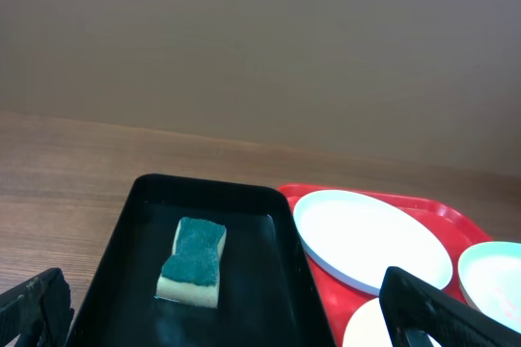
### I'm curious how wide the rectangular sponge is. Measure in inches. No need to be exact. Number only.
2

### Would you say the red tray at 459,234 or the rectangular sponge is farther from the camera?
red tray

